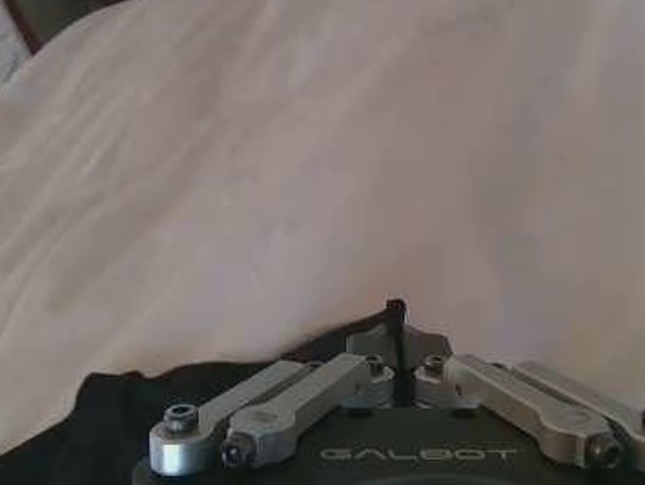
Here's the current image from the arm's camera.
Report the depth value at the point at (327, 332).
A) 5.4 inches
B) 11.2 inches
B) 11.2 inches
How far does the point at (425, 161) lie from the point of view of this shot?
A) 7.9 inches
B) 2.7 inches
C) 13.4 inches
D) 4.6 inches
C) 13.4 inches
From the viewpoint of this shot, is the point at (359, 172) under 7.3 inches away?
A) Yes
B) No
B) No
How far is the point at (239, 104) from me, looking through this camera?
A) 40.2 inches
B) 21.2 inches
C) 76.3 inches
B) 21.2 inches
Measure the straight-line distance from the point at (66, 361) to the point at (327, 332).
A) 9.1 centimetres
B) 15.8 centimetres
B) 15.8 centimetres
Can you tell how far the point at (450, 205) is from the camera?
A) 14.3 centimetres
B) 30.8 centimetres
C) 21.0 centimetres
B) 30.8 centimetres
